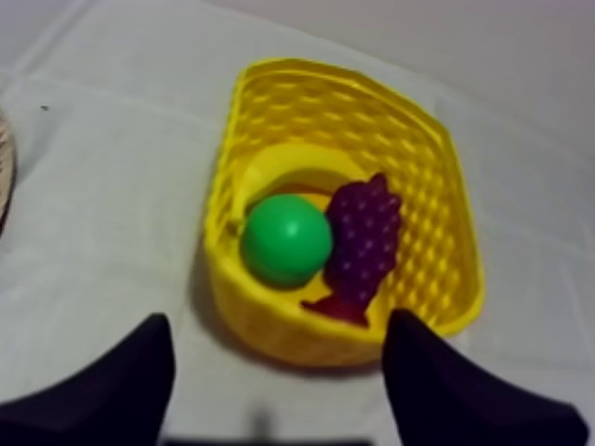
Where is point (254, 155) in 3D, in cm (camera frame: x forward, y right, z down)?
(35.7, -3.3, -5.2)

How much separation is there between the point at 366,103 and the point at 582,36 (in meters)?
0.39

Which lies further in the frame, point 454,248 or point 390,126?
point 390,126

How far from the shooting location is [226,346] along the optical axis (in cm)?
30.9

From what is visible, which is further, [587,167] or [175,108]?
[587,167]

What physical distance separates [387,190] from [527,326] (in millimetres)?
201

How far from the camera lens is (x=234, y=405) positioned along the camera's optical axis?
28.7cm

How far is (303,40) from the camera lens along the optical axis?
0.55 m

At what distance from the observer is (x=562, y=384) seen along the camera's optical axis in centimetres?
37.7

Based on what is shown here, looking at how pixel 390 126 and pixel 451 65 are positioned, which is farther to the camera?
pixel 451 65

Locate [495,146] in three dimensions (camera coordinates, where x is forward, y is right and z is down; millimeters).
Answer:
(555, 257, -99)

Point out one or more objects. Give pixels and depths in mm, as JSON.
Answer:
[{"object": "yellow basket", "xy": [445, 202], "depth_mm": 342}, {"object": "round green pear", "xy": [287, 240], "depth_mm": 290}]

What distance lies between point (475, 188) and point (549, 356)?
20.2 cm

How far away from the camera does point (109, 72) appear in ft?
1.36

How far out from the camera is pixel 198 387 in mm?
287

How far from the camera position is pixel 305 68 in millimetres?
342

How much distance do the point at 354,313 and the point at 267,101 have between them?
0.17 metres

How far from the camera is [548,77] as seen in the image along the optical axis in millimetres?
564
